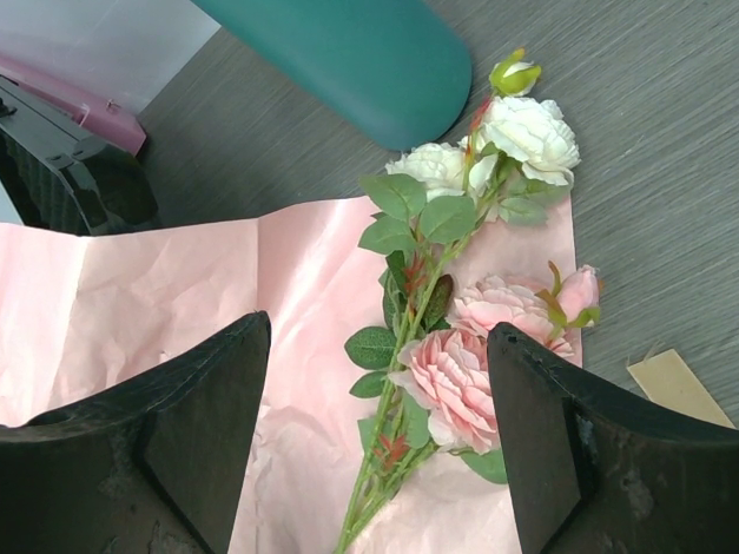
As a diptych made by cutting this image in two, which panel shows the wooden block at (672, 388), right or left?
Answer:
right
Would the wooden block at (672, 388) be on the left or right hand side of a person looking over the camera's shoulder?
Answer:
right
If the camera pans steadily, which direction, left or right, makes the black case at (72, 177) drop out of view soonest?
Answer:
right
